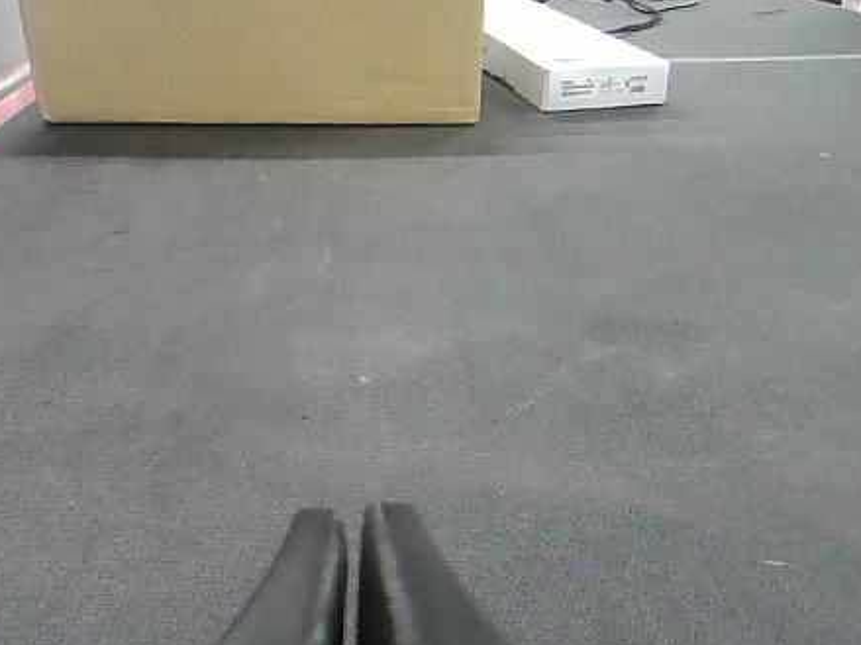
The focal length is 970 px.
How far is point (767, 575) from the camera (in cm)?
35.7
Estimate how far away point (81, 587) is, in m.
0.36
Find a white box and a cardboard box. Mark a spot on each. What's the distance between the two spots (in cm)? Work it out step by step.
White box: pixel (565, 67), depth: about 101.2 cm
Cardboard box: pixel (169, 10), depth: about 92.8 cm
Gap across the image: about 39.6 cm
Depth gap = 101.2 - 92.8 = 8.4 cm
Straight-line distance = sqrt(gap across the image^2 + depth gap^2) = sqrt(39.6^2 + 8.4^2) = 40.5 cm
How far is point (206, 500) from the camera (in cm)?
40.2
